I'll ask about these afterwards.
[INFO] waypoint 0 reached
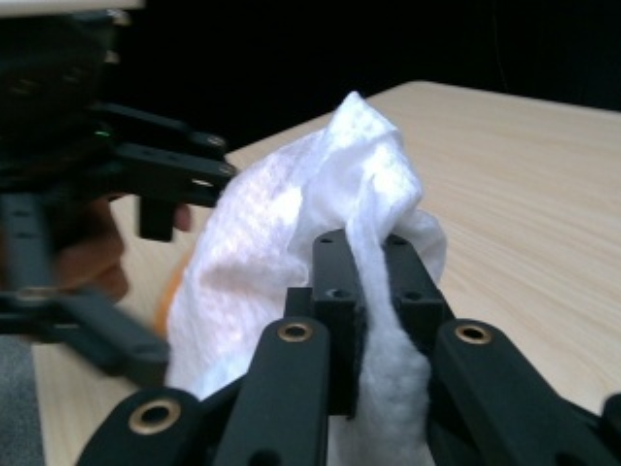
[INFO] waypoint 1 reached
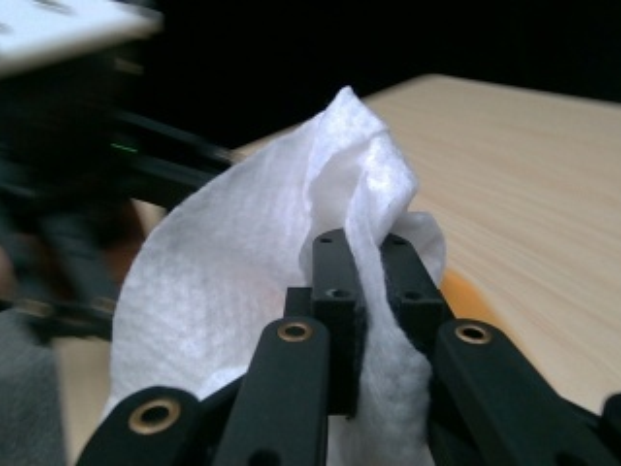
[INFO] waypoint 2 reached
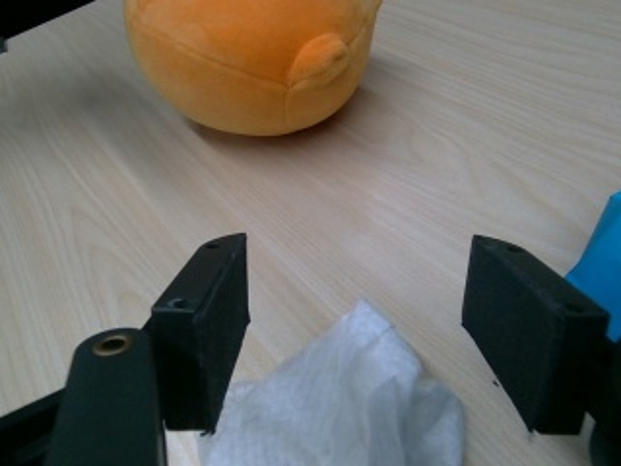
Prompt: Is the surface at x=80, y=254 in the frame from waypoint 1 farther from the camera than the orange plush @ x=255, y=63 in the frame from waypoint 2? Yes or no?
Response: No.

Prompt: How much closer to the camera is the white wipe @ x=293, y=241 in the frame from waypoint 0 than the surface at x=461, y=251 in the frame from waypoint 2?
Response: 8.1 cm.

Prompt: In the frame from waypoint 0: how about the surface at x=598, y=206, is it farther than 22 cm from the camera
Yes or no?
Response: Yes.

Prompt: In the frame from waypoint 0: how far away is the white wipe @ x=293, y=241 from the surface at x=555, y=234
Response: Roughly 27.6 cm.

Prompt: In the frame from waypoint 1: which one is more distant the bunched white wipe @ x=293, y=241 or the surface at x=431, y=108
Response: The surface at x=431, y=108.

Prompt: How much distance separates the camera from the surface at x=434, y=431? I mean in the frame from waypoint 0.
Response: Roughly 7.2 cm.

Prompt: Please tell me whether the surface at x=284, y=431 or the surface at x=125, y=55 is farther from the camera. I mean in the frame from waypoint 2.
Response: The surface at x=125, y=55.

